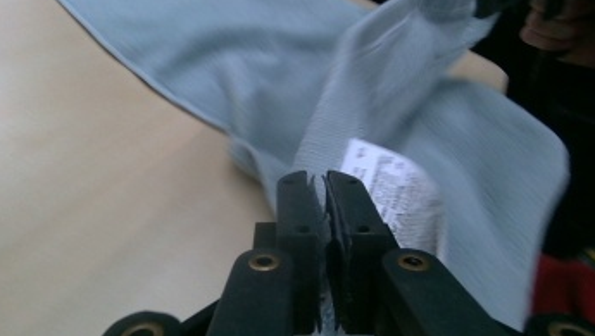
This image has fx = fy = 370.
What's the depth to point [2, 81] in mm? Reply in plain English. The depth is 224 millimetres.
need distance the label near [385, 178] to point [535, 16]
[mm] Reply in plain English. Around 273 millimetres, point to point.
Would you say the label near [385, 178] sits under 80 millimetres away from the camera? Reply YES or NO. NO
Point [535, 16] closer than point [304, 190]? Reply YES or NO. NO
